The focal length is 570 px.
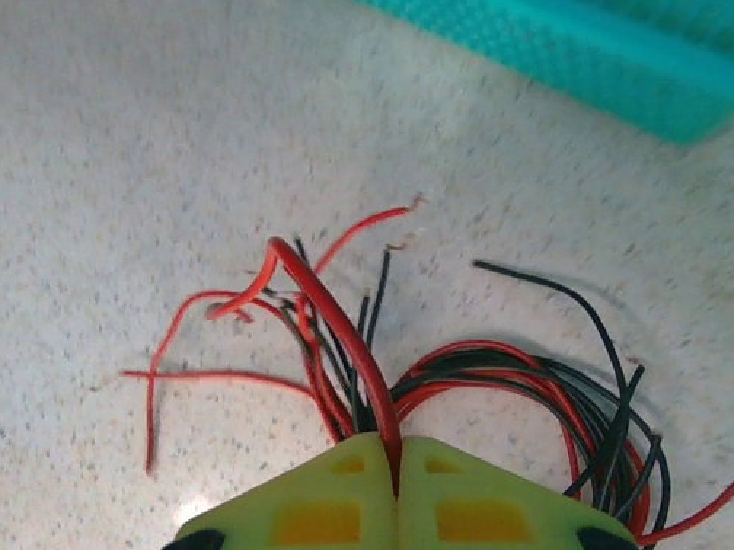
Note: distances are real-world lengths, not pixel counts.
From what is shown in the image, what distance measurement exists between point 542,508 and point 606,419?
0.640 ft

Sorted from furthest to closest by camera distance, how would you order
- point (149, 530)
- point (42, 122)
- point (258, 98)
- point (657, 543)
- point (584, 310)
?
point (42, 122) → point (258, 98) → point (149, 530) → point (584, 310) → point (657, 543)

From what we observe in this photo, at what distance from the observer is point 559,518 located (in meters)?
0.065

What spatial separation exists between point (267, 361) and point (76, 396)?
0.120 meters

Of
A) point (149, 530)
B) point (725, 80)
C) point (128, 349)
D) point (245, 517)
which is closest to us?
point (245, 517)

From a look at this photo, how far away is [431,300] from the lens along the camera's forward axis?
28.7cm

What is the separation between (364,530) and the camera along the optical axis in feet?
0.214

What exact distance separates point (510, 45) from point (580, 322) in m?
0.137

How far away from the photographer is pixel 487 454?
10.20 inches

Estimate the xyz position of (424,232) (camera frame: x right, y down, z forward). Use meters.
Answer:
(0.030, -0.023, 0.299)

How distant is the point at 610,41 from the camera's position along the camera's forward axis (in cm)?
18.7

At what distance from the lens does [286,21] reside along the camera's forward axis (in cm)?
37.1

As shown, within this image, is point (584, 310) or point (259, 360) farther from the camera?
point (259, 360)

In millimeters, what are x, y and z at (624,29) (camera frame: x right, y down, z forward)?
(87, -83, 186)

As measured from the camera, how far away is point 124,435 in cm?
31.6

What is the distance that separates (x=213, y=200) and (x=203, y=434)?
0.135 metres

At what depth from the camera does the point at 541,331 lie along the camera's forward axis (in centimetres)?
26.7

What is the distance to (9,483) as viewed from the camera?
329 millimetres

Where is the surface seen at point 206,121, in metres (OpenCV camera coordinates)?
(-0.103, -0.099, 0.366)

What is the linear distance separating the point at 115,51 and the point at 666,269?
389 mm

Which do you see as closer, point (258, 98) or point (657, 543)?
point (657, 543)

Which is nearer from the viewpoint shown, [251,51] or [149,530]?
[149,530]
